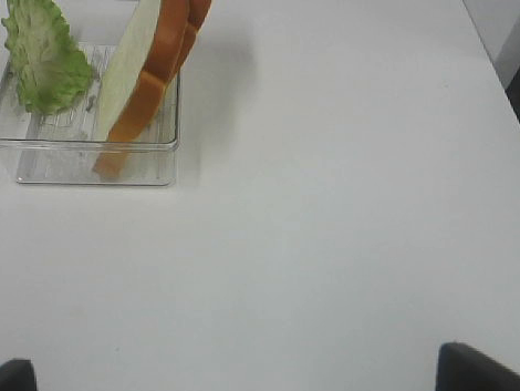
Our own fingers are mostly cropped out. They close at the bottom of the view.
Test item: indicate whether the lettuce at (44, 57) is located left or right of the gripper.
=> Left
Give the depth of the lettuce at (44, 57) relative to the camera.
=> Roughly 454 mm
I'd like to know the vertical offset, gripper frame, from my fingers' line to the lettuce at (44, 57).
=> 54 mm up
